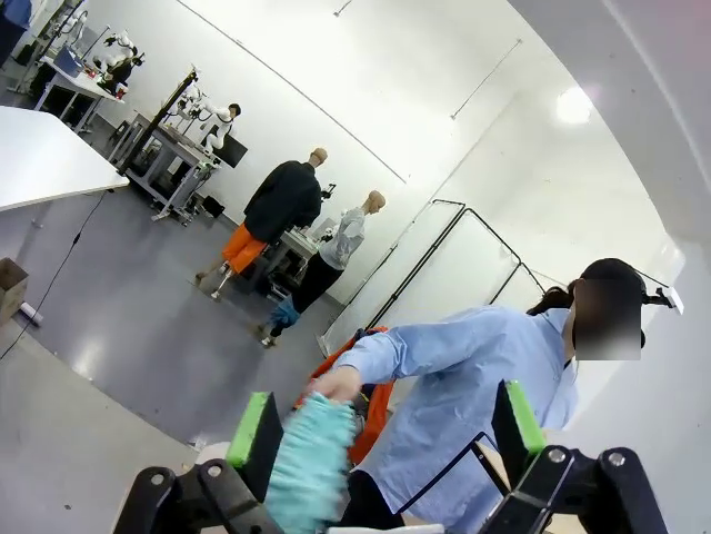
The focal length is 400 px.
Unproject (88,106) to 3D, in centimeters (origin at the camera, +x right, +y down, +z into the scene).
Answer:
(-303.4, -189.1, 357.1)

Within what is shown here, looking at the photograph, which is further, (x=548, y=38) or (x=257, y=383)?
(x=257, y=383)

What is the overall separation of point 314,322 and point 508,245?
2398mm

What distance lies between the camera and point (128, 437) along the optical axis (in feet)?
4.814

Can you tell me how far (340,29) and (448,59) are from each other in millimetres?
1630

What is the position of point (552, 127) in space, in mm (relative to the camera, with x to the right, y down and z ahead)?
(3020, -2235, 5397)

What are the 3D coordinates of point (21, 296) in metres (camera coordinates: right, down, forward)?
(-1.581, 0.110, 1.430)

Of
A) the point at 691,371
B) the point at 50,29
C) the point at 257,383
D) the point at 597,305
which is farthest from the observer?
the point at 50,29

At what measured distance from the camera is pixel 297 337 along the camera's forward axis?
13.189ft

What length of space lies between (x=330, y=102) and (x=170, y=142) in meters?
2.544

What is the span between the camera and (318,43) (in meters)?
5.060

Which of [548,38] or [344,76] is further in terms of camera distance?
[344,76]

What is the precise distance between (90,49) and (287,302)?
4.280 meters

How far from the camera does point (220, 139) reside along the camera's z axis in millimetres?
4290

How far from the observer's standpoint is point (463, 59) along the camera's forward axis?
207.53 inches

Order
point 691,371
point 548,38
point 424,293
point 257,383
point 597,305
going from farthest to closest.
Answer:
1. point 424,293
2. point 257,383
3. point 691,371
4. point 548,38
5. point 597,305

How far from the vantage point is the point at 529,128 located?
557.5cm

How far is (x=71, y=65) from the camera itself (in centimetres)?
223.5

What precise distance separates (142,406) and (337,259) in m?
1.894

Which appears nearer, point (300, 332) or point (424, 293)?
point (424, 293)

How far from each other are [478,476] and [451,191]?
17.772 feet

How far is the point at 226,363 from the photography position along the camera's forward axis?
2.692 metres

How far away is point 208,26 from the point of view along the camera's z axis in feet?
15.778
